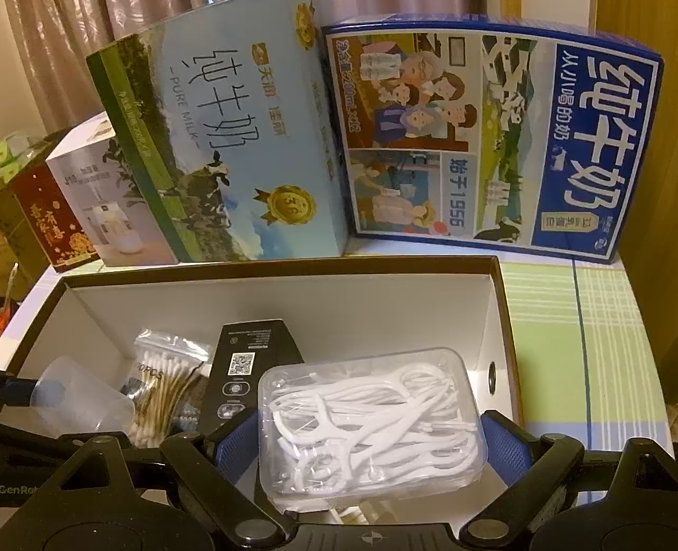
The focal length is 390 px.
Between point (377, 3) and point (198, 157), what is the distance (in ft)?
3.101

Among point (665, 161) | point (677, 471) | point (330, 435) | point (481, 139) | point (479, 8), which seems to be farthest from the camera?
point (479, 8)

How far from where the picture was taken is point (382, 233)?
1.355ft

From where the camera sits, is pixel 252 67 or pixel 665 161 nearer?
pixel 252 67

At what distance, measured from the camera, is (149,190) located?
1.239 ft

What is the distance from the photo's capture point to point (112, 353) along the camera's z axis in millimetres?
338

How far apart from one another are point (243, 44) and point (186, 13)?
5.6cm

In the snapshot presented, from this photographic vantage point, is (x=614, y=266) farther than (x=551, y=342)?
Yes

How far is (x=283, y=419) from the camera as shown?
0.129 m

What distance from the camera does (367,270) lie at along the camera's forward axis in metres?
0.230

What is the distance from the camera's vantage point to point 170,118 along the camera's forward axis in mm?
312

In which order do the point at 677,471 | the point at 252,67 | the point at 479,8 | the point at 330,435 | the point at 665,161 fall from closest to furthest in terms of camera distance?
1. the point at 677,471
2. the point at 330,435
3. the point at 252,67
4. the point at 665,161
5. the point at 479,8

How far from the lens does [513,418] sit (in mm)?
153

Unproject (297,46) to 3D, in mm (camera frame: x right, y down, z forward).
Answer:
(-33, -171, 259)

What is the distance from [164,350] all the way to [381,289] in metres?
0.180

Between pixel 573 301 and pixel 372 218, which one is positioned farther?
pixel 372 218

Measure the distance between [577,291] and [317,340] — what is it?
0.807 feet

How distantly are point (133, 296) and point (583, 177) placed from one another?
1.269 feet

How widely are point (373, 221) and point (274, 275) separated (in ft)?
0.619

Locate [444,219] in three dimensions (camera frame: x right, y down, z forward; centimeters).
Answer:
(10.2, -5.7, 37.7)

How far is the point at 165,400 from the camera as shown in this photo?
26.7cm

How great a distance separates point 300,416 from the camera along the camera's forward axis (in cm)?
12.9

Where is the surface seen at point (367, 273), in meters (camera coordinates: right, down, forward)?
(0.017, -0.001, 0.230)
